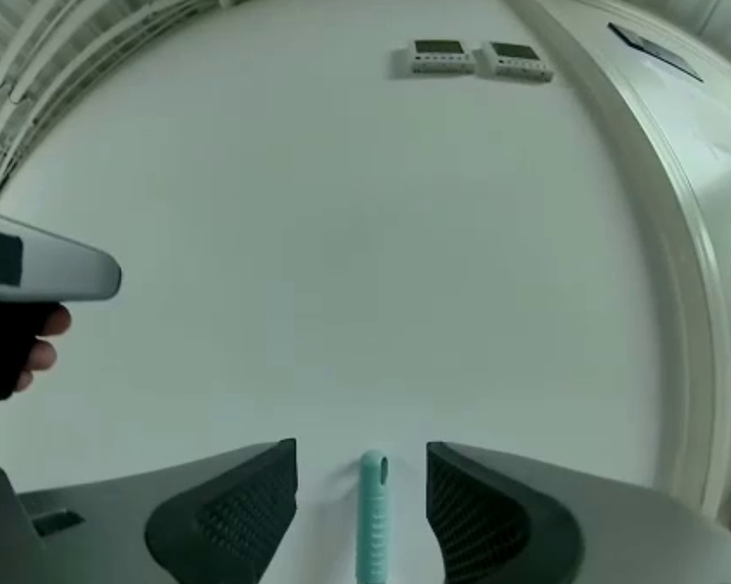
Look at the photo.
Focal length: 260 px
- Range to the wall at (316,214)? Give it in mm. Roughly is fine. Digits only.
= 244
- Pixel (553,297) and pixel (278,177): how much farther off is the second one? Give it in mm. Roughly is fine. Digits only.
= 73
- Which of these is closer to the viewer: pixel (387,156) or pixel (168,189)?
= pixel (387,156)
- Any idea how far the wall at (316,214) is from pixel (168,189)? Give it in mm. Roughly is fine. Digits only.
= 239
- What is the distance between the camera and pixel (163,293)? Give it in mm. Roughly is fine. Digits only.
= 248
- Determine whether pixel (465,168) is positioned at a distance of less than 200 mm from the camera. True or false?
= false
